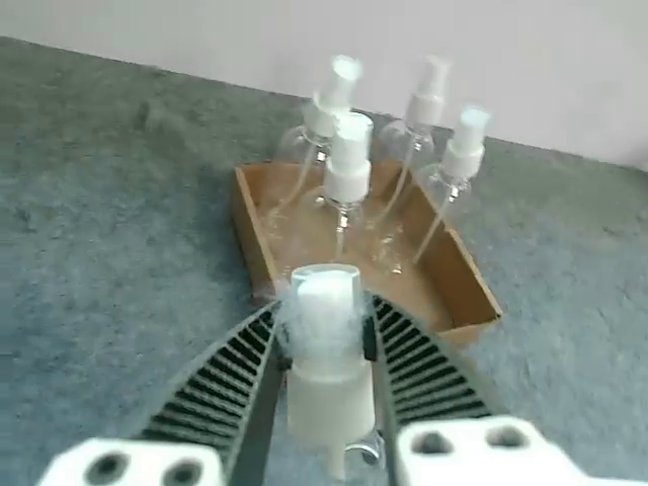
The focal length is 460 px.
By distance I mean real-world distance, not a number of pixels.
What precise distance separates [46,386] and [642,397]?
0.44 metres

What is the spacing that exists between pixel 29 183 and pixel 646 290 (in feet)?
1.86

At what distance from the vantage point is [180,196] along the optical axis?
365 mm

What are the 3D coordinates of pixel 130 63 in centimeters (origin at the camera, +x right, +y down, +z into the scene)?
(-18.9, -17.5, 44.9)

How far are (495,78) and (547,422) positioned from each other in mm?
333

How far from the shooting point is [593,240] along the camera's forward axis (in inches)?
19.63

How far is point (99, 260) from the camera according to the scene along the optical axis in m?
0.31

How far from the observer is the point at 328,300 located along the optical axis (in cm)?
11.7

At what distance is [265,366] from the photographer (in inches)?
4.13

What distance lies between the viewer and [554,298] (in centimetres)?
42.4

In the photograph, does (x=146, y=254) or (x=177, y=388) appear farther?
(x=146, y=254)

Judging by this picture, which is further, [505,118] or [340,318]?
[505,118]

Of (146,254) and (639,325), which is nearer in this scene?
(146,254)

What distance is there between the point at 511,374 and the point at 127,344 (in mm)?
280

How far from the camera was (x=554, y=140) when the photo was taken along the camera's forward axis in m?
0.55

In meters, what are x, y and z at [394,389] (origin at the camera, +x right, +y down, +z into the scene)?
(0.014, 0.030, 0.092)

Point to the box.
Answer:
[253,232]

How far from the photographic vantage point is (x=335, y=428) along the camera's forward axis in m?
0.13
